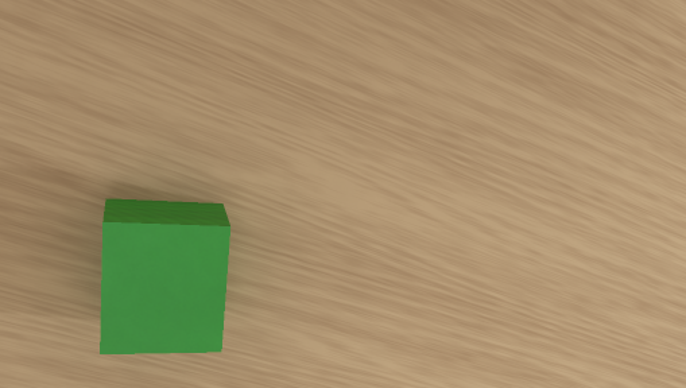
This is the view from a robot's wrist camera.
Distance of the surface at <15, 321> from the lens (centimeters)? Roughly is fine. Return JSON.
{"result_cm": 23}

Which one is closer up, the surface at <460, 295> or the surface at <107, 47>? Return JSON.
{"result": "surface at <107, 47>"}

the surface at <537, 229> vs the block near <163, 276>, which is further away
Return JSON.
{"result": "surface at <537, 229>"}

